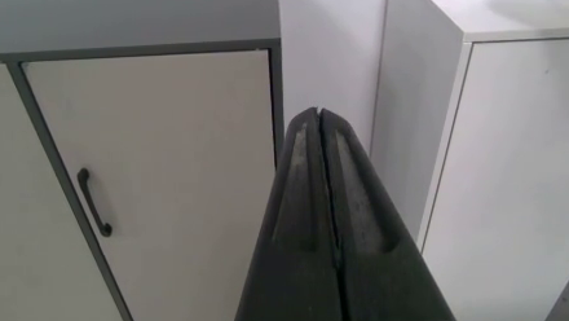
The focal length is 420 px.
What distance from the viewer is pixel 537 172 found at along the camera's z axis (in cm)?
46.7

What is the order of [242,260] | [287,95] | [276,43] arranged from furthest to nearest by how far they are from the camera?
[287,95] → [242,260] → [276,43]

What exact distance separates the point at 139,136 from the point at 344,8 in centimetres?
35.0

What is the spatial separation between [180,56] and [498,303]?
568 millimetres

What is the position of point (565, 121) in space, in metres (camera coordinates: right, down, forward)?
(0.279, -0.039, 0.425)

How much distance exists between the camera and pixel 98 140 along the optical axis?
418 millimetres

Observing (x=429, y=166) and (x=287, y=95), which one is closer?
(x=429, y=166)

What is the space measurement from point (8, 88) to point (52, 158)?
0.081 metres

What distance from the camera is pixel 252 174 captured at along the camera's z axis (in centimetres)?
44.7

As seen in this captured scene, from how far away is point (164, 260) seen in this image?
535 millimetres

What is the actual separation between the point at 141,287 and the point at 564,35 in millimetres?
552

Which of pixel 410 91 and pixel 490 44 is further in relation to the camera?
pixel 410 91

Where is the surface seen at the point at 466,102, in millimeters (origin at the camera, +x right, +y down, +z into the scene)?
(171, -54, 404)

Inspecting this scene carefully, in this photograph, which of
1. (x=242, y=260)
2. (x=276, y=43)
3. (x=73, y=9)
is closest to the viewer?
(x=276, y=43)

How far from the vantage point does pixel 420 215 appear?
0.509 metres

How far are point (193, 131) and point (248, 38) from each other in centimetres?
10.8

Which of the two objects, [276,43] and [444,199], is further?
[444,199]

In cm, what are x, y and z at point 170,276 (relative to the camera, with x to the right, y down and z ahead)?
(-14.8, 14.8, 55.5)

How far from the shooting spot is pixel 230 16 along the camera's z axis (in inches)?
15.94

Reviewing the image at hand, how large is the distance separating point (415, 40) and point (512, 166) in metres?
0.174

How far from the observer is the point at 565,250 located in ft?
1.839

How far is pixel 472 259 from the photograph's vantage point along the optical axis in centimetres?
56.2

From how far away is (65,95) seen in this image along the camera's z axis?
386 mm
